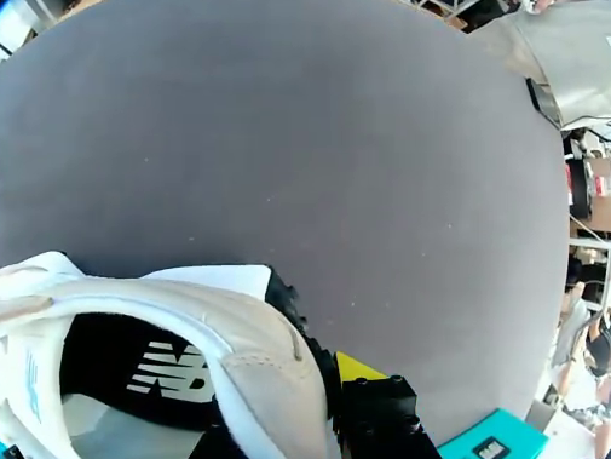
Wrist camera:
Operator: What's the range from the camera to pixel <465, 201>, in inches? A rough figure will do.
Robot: Approx. 9 inches
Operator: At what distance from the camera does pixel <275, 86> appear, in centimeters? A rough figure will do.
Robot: Approx. 19 centimeters
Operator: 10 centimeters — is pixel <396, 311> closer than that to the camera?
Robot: No
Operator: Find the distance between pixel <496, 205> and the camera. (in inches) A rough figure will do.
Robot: Approx. 10 inches
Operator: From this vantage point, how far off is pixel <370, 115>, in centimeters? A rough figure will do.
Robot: Approx. 21 centimeters
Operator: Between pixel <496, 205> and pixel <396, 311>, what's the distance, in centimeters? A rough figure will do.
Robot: Approx. 19 centimeters
